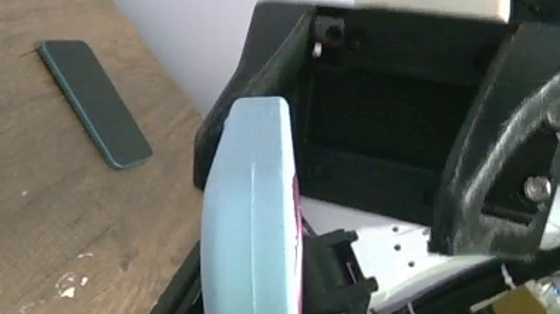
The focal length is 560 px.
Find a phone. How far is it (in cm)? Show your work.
Location: (88, 90)
Edge pixels: (58, 40), (135, 166)
Span in pixels = √((135 − 58)² + (166 − 40)²) = 148 px
Actual span ≈ 15.0 cm
Depth = focal length × actual span / span in pixels = 560 × 15.0 / 148 = 56.8 cm
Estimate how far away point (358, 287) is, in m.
0.469
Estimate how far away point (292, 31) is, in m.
0.158
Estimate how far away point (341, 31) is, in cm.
18.1
